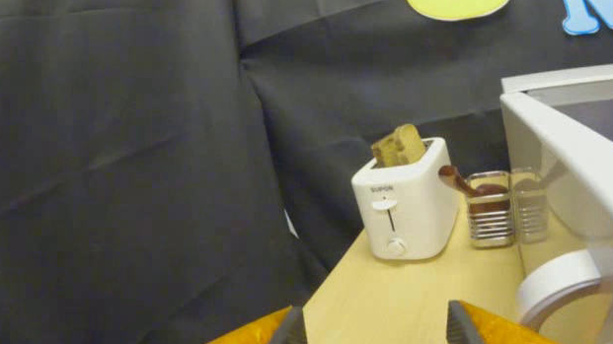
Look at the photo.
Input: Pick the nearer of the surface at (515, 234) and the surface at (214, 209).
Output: The surface at (515, 234)
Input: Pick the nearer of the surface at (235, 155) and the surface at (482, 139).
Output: The surface at (482, 139)
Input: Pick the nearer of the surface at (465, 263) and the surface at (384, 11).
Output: The surface at (465, 263)
